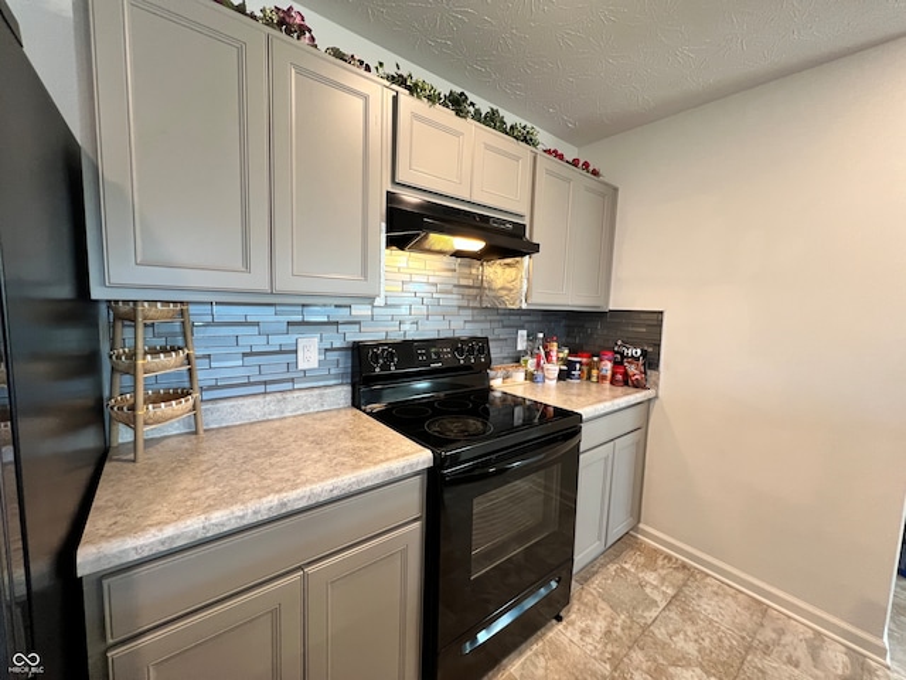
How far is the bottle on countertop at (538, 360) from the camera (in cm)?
231.4
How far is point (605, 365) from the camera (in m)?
2.30
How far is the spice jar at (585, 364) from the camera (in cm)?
241.4
